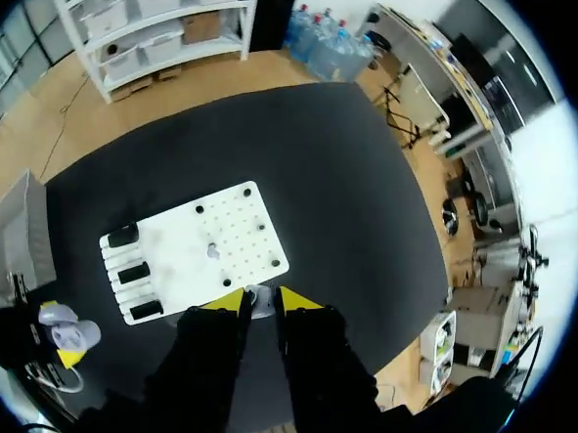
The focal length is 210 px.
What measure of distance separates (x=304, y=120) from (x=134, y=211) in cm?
36.8

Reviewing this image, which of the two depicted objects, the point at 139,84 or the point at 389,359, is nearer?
the point at 389,359

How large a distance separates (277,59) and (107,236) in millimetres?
1816

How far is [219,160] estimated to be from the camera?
0.333m

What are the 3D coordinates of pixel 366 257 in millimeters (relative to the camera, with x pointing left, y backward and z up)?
(-148, -371, -78)

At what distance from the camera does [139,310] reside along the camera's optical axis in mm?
225

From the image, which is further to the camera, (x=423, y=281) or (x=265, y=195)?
(x=423, y=281)

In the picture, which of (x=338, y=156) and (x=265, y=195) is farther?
(x=338, y=156)

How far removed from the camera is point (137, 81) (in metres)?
0.987

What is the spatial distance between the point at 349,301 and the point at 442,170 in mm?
2033

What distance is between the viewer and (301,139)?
1.255 feet

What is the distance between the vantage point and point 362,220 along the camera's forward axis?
382mm

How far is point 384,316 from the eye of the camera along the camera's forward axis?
0.360 meters

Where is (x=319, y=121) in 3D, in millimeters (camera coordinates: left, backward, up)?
(-67, -404, 200)

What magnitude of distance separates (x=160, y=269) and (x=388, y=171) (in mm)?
492

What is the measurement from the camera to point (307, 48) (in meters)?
1.267

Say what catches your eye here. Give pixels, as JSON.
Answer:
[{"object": "small pale earbud", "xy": [254, 298]}]

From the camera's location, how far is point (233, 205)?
1.044ft
